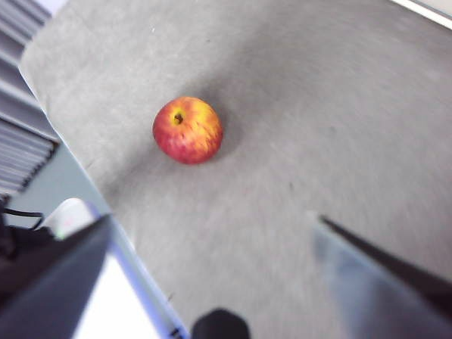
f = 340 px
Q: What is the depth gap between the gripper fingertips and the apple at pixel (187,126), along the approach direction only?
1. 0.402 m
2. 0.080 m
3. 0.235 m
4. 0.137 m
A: 3
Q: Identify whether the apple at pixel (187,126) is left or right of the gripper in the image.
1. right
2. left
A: 2
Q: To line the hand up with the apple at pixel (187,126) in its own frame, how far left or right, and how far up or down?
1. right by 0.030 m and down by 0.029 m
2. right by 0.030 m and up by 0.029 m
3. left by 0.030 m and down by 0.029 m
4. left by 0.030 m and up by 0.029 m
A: 3
